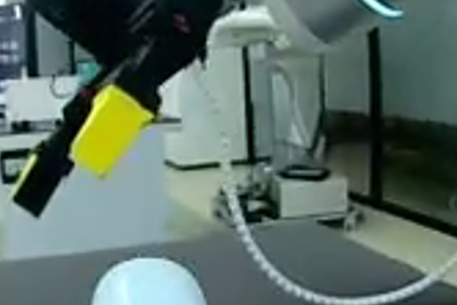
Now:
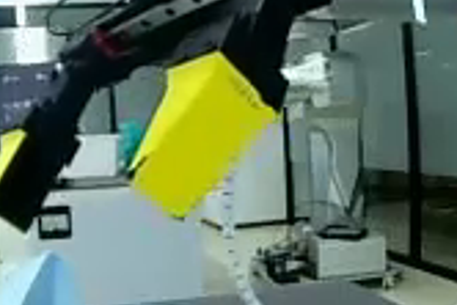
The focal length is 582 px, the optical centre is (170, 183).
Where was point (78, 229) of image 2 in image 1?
hidden
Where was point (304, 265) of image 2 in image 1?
[266, 205]
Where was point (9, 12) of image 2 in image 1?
out of view
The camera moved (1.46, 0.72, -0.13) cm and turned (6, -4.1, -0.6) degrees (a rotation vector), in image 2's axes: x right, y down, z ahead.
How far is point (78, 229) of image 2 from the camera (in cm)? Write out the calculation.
In image 1: hidden, so can't triangulate
Depth by eye ~ 254.5 cm
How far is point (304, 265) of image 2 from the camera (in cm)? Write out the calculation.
In image 1: (266, 205)
Lens distortion: small
Corrected for the turn = (266, 205) rotated by (-6, 4.1, 0.6) degrees = (310, 269)
Disparity in x = 310 - 304 = 6 px, too small to triangulate
Depth by eye ~ 326.2 cm
